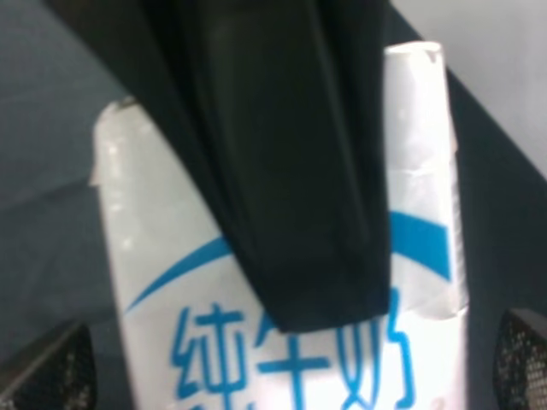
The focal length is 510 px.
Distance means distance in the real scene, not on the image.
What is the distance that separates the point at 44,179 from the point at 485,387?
0.394 metres

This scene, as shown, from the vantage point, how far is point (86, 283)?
0.387m

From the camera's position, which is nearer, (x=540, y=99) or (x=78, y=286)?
(x=78, y=286)

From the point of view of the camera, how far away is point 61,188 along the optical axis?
1.368 ft

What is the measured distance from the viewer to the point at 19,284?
1.235 feet

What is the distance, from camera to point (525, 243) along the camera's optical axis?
0.499 metres

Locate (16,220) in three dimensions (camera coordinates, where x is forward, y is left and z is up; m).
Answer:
(0.397, 0.194, -0.009)

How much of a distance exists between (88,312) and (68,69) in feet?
0.740

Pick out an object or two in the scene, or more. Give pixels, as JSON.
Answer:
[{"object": "carton", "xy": [214, 342]}]

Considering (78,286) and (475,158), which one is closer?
(78,286)

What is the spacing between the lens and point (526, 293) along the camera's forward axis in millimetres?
474

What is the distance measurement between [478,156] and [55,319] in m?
0.423

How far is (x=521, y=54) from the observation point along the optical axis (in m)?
0.534

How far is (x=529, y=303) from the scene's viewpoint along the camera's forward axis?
470 mm

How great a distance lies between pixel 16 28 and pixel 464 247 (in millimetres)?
458

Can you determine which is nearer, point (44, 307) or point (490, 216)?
point (44, 307)

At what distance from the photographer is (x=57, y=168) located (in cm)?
42.4

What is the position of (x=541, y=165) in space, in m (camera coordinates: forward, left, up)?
(0.548, -0.284, 0.045)
